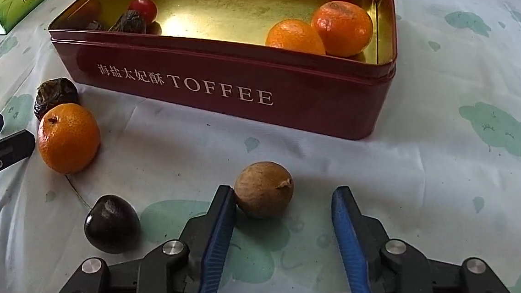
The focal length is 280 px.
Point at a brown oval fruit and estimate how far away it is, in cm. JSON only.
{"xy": [262, 188], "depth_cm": 11.2}
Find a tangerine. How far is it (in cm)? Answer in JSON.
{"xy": [69, 136], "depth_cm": 11.8}
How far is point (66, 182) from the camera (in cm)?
12.9
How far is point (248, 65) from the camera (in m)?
0.126
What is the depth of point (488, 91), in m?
0.176
